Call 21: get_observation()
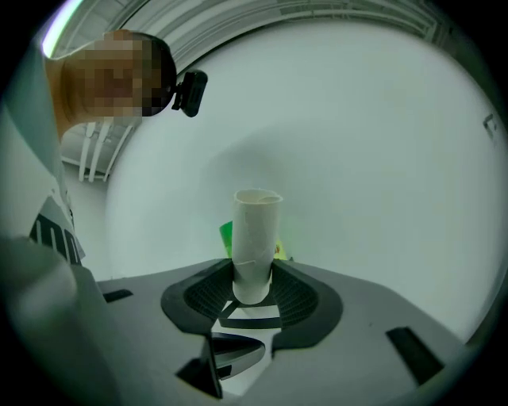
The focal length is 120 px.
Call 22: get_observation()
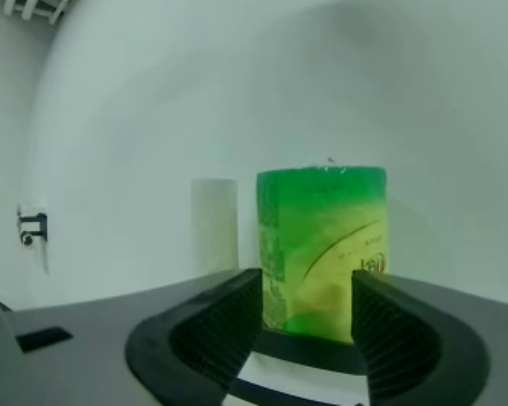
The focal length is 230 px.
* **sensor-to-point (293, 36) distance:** 21 centimetres.
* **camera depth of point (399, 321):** 7 centimetres.
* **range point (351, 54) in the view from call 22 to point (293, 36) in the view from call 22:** 8 centimetres.
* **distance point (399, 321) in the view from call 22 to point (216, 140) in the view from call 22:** 24 centimetres.
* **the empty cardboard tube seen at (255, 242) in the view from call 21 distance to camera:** 9 centimetres.
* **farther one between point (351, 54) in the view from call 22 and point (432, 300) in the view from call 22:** Point (351, 54) in the view from call 22.
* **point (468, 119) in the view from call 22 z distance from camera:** 13 centimetres.
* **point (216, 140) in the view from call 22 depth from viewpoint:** 26 centimetres.
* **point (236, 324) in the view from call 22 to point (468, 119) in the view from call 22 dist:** 22 centimetres.
